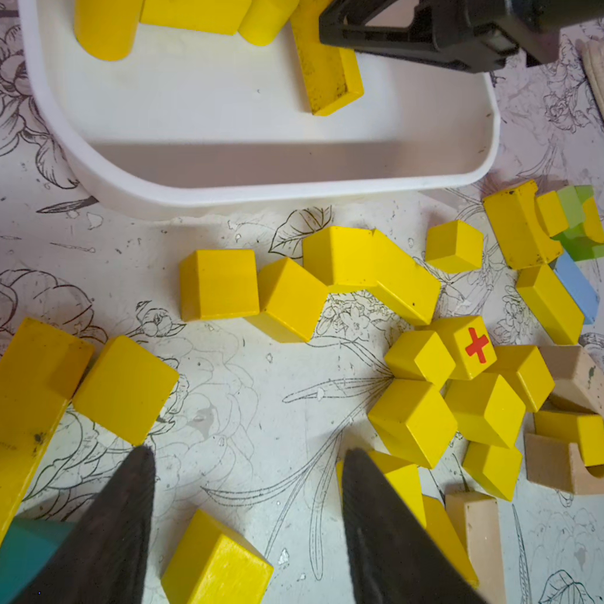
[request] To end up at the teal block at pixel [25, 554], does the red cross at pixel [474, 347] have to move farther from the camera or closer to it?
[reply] closer
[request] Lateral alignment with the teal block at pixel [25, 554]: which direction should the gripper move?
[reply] left
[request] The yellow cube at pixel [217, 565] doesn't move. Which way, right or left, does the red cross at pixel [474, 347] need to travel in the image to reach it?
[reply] left
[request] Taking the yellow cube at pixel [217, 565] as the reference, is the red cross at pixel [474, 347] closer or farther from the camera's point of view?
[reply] farther
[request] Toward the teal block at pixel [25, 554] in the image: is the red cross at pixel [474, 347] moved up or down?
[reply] down
